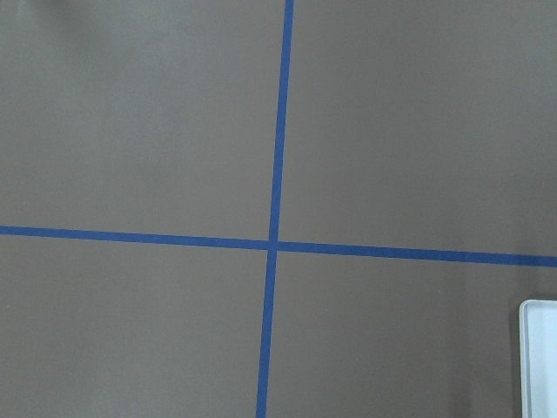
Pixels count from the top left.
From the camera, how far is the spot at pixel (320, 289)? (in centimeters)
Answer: Around 41.2 cm.
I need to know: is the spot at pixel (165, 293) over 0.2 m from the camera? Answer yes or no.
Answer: yes
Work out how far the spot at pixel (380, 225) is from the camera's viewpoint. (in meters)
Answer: I'd estimate 0.412 m.
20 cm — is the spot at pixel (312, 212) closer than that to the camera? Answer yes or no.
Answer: no
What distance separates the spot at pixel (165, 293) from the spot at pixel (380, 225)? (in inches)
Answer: ~9.4 in
